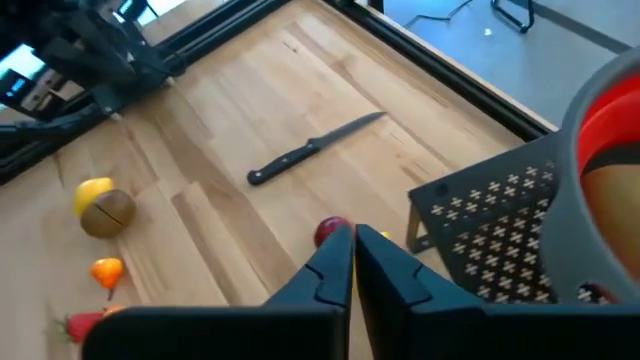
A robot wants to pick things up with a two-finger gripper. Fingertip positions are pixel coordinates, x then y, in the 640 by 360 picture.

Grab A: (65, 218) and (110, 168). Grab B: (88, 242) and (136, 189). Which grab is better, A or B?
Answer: B

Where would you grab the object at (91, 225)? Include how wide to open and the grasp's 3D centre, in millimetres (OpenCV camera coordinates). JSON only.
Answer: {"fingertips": [[77, 223], [134, 186]], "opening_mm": 89, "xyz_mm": [-309, 34, 448]}

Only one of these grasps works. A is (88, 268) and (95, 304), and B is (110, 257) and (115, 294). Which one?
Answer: B

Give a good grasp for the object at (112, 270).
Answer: [[103, 297], [124, 252]]

